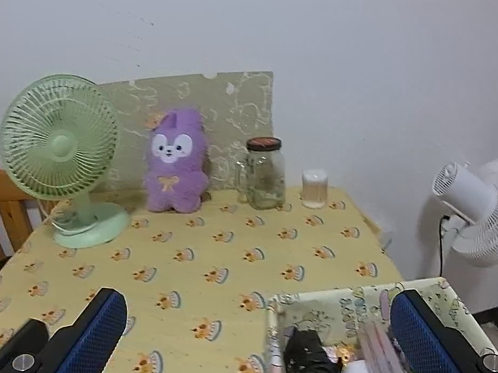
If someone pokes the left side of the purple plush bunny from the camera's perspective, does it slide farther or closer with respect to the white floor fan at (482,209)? closer
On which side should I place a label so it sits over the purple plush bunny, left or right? left
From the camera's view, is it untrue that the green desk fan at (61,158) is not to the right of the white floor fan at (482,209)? no
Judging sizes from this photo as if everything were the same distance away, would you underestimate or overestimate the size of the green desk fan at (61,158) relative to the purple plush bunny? overestimate
